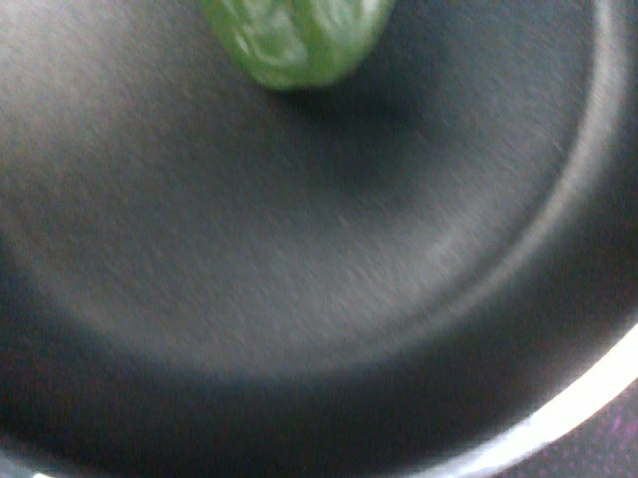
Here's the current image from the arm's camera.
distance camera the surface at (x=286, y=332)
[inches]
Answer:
6.6 in.
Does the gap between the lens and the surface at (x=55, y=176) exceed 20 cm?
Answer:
No.
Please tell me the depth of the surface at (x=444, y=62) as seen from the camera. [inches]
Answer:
6.6 in.
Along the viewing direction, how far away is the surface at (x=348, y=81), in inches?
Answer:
6.6 in.
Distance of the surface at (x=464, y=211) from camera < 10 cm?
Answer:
No.
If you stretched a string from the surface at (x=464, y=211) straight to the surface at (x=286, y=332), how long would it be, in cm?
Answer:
5.9 cm.
